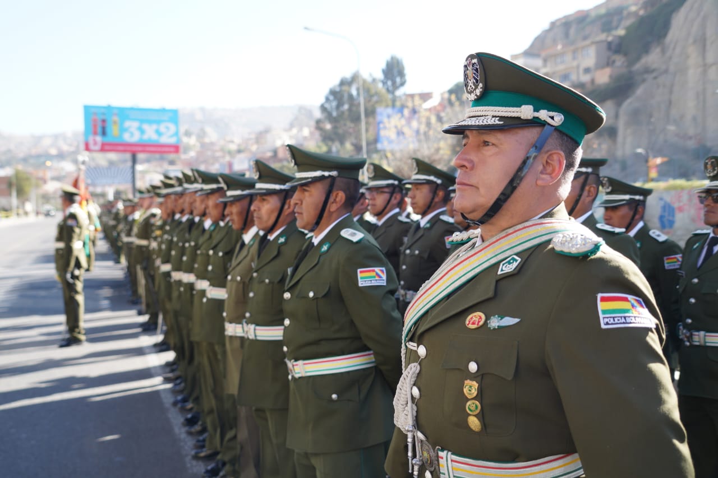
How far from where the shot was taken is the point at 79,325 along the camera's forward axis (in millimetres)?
9703

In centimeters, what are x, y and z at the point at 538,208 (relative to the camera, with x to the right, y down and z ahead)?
(51, -9, 175)

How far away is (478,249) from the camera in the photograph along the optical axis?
1812 mm

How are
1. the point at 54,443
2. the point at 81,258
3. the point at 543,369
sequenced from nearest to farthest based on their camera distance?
the point at 543,369 < the point at 54,443 < the point at 81,258

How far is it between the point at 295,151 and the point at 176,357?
5.01 metres

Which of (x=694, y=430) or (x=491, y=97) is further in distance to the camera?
(x=694, y=430)

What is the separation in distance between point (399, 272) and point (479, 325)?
5047mm

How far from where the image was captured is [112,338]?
10.1 meters

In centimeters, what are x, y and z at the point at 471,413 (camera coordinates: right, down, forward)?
(30, 46, 161)

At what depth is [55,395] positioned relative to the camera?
7055 mm

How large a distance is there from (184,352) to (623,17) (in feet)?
176

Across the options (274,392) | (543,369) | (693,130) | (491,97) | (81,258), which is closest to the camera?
(543,369)

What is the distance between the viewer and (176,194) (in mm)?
8547

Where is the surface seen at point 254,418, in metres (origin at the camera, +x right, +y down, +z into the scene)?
(-0.72, 1.25, 4.25)

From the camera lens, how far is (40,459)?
5.23m

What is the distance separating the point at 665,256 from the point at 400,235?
9.23ft

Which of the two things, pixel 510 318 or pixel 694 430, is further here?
pixel 694 430

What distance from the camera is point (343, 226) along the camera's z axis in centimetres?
343

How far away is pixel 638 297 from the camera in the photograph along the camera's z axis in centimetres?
149

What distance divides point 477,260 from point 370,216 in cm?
720

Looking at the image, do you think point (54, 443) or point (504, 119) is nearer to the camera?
point (504, 119)

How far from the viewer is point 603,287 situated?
1.47 meters

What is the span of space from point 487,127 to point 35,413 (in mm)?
6426
